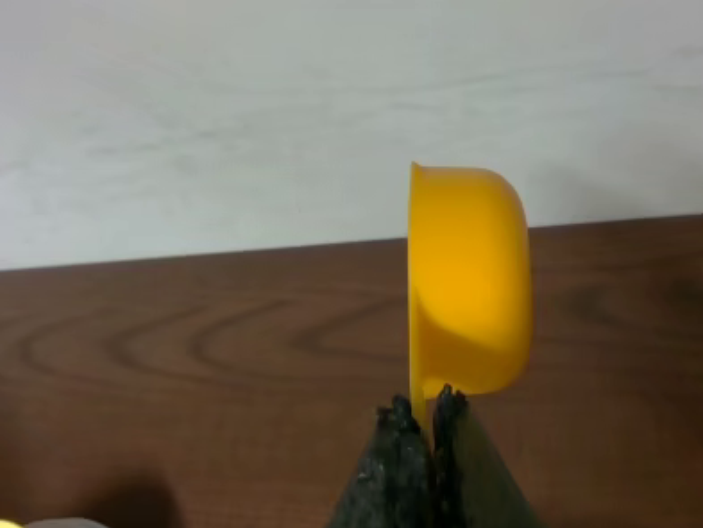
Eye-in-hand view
Question: Say how much deeper the spot at (138, 59) sits than the yellow scoop seen at (467, 278). (Unit: centimeters)
Answer: That's about 33.5 cm.

Question: farther from camera: the spot at (618, 111) or the spot at (2, 464)?
Answer: The spot at (2, 464), by depth.

Question: 100 cm — is the spot at (9, 224) closer than that to the camera?
Answer: Yes

Question: Depth order question: does the spot at (337, 178) come after the spot at (544, 93) going away from the camera?
Answer: Yes

Question: Camera-to-spot at (292, 405) range? (Unit: centimeters)
Answer: It's roughly 46.3 cm from the lens.

